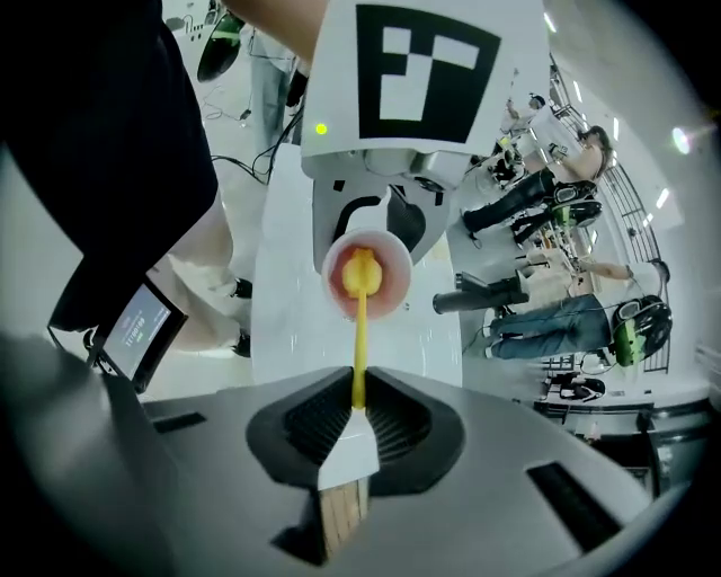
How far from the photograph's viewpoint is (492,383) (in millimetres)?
1303

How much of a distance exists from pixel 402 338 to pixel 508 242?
2.937 metres

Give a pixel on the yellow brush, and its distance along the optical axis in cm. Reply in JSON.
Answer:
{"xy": [362, 328], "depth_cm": 13.2}

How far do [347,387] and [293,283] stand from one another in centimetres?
18.9

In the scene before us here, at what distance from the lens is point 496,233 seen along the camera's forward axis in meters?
1.924

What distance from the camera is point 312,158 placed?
0.276 feet

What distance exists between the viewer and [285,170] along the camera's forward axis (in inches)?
10.79

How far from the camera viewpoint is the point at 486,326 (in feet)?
4.293

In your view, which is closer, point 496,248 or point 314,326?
point 314,326

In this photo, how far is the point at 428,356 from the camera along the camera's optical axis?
0.318 meters

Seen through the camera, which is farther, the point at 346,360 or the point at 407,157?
the point at 346,360

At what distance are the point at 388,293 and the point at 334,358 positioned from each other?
0.158 m

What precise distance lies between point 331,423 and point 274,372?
0.177 metres

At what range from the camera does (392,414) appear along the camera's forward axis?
72mm

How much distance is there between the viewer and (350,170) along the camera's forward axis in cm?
9.4

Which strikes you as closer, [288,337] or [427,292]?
[288,337]

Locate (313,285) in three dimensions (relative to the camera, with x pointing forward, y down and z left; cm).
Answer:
(26.1, 0.2, 7.3)

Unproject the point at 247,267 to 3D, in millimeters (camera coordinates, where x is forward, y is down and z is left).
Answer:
(875, -98, 652)
